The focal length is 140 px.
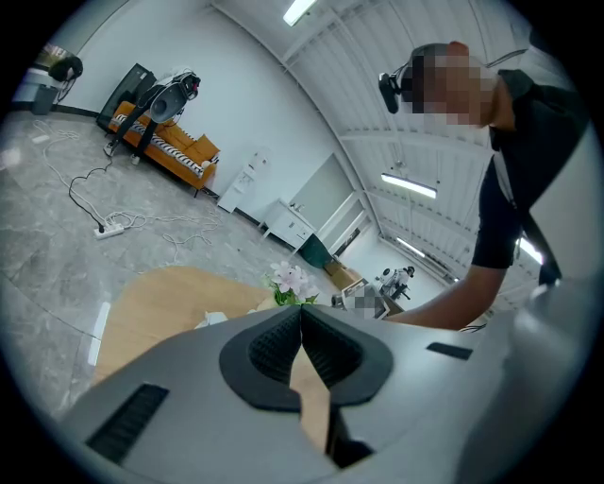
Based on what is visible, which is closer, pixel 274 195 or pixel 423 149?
pixel 423 149

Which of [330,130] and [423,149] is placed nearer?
[423,149]

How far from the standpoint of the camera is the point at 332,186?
12.066 ft

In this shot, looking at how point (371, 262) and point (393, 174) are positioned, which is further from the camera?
point (371, 262)

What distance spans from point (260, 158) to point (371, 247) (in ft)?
15.22

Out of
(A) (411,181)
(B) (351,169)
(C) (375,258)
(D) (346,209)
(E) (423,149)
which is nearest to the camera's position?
(E) (423,149)

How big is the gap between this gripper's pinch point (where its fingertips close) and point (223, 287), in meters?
0.36

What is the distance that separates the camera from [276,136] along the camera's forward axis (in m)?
2.37

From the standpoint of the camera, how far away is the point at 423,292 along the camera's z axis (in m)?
3.64

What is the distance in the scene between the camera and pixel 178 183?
1.64 m

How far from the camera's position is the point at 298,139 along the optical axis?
2578 millimetres

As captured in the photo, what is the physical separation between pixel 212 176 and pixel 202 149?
511 millimetres

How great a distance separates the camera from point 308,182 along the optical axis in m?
3.24

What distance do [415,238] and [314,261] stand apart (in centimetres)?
345.1

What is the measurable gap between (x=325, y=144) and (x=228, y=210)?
251.7 centimetres

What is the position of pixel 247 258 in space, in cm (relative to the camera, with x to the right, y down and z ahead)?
(-61.4, 23.6, 158.0)

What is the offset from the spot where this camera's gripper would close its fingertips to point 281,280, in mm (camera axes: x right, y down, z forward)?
(-57, 53, 240)

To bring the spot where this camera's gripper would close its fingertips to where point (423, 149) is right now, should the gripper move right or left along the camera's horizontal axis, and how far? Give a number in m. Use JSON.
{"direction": "right", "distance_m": 1.964}

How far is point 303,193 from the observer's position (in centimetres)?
332.5

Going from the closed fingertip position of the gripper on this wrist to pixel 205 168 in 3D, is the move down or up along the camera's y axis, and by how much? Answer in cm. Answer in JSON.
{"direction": "up", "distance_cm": 102.5}

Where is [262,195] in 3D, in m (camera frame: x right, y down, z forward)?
(-0.783, -0.882, 2.814)

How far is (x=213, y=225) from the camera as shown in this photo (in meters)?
1.58

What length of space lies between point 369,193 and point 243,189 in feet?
11.42

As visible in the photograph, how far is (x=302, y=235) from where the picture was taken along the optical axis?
10.691ft

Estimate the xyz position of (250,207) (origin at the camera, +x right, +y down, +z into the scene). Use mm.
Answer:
(-1035, -629, 2810)

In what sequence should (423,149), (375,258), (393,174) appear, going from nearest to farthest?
(423,149)
(393,174)
(375,258)

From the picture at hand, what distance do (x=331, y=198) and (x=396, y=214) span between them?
2.16m
